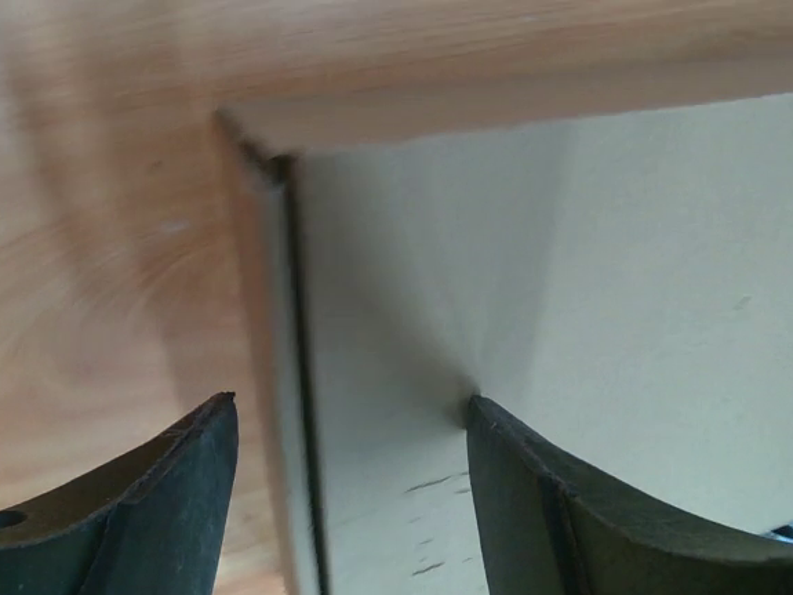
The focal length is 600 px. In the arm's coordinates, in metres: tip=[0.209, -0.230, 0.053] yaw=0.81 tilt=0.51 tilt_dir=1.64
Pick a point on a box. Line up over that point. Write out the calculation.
Box: pixel (615, 247)
Spot straight below the gripper: (351, 406)
Gap right in the picture ≈ 0.060 m
Gap up in the picture ≈ 0.040 m
Picture right, in the arm's axes = (cos(yaw), sin(yaw)) = (cos(0.81), sin(0.81)) = (0.689, 0.724)
Picture up, in the arm's axes = (-sin(yaw), cos(yaw)) = (-0.724, 0.689)
Move = gap right × picture right + gap up × picture up = 0.060 × (0.689, 0.724) + 0.040 × (-0.724, 0.689) = (0.012, 0.071) m
Goal = tip + move = (0.209, -0.230) + (0.012, 0.071) = (0.221, -0.159) m
Distance to move = √(0.012² + 0.071²) = 0.072 m
Already lined up (within 0.02 m)? 0.072 ≥ 0.02, so no
